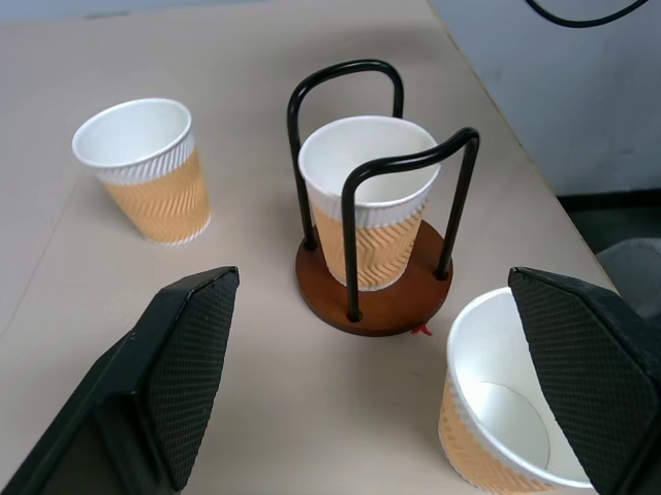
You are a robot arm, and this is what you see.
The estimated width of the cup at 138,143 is 66 mm.
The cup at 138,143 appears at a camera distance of 286 mm.
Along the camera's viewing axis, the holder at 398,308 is 253 mm out.
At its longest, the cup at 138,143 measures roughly 100 mm.
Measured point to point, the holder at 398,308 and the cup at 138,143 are 212 mm apart.
